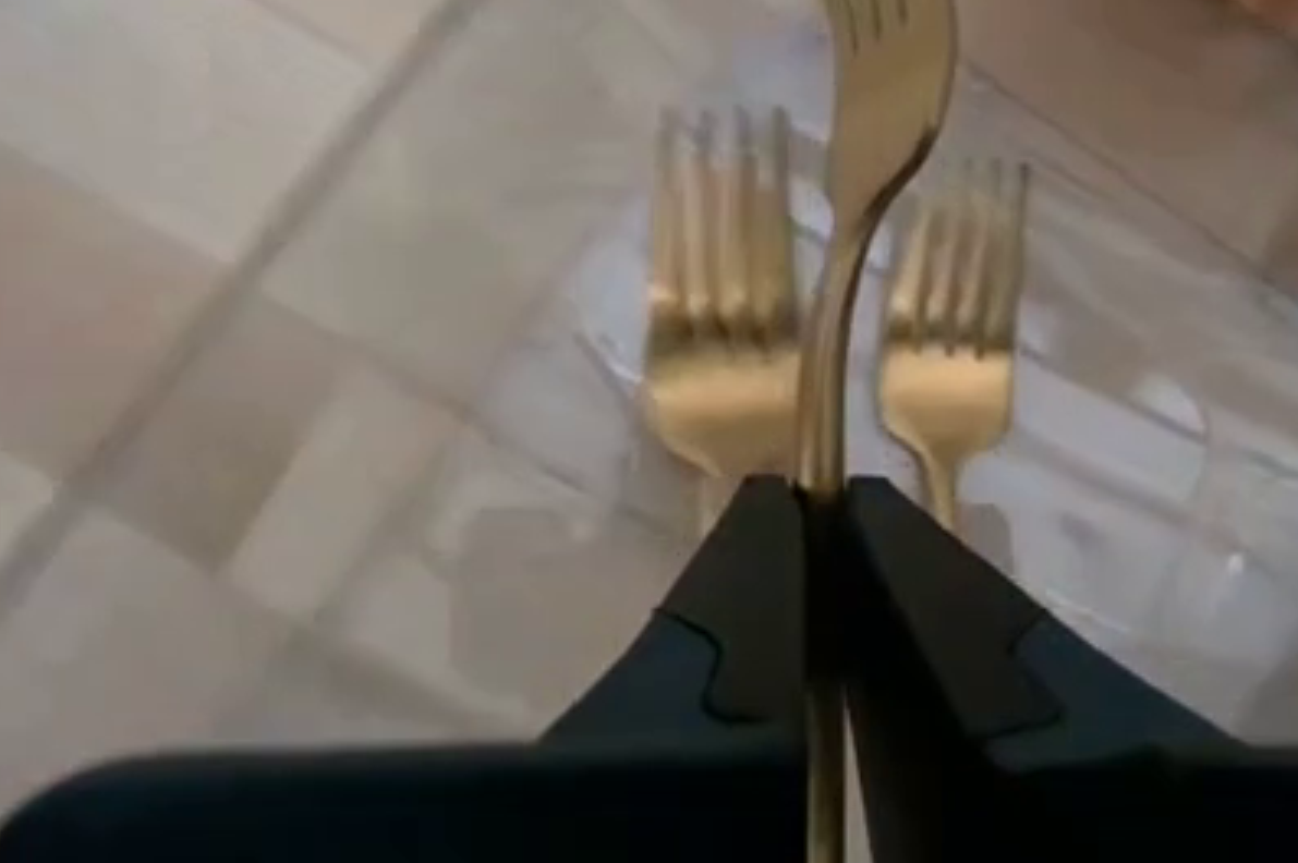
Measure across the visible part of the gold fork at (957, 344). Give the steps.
True span ≈ 2.4 cm
Edges: (882, 339), (1016, 349)
Span in pixels = sqrt((1016 - 882)^2 + (349 - 339)^2) = 134 px
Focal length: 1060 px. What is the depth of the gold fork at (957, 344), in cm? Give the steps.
Depth = focal length * true span / span in pixels = 1060 * 2.4 / 134 = 19.0 cm
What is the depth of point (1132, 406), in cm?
18.9
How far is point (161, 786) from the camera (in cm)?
3.5
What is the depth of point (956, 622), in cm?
7.3
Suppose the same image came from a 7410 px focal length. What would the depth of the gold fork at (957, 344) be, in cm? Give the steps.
Depth = focal length * true span / span in pixels = 7410 * 2.4 / 134 = 132.7 cm
